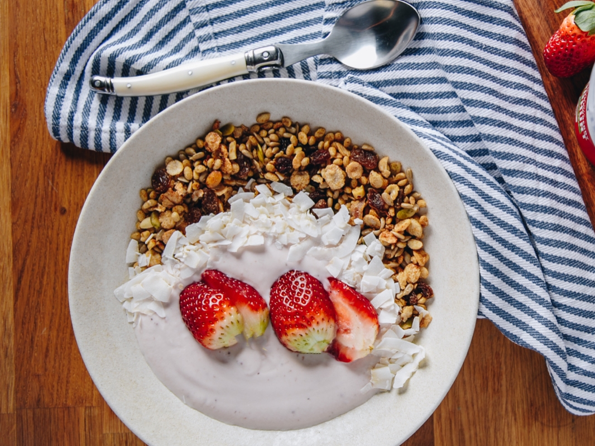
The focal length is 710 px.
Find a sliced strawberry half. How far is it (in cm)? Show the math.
Pixel: (351, 322)
Endpoints: (346, 283), (357, 358)
Size in the image = sqrt((357 - 346)**2 + (358 - 283)**2) = 76 px
True size ~ 3.5 cm
Distance from the camera = focal length * true size / size in the image = 710 * 3.5 / 76 = 32.7 cm
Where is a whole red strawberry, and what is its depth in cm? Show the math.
Pixel: (302, 313)
Endpoints: (287, 273), (317, 353)
Size in the image = sqrt((317 - 287)**2 + (353 - 273)**2) = 85 px
True size ~ 4.0 cm
Distance from the camera = focal length * true size / size in the image = 710 * 4.0 / 85 = 33.4 cm
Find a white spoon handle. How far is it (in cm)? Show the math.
Pixel: (190, 75)
Endpoints: (95, 90), (281, 57)
Size in the image = sqrt((281 - 95)**2 + (90 - 57)**2) = 189 px
True size ~ 9.0 cm
Distance from the camera = focal length * true size / size in the image = 710 * 9.0 / 189 = 33.8 cm
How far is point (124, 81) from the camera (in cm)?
34.1
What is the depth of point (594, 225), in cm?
34.4
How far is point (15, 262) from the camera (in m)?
0.37
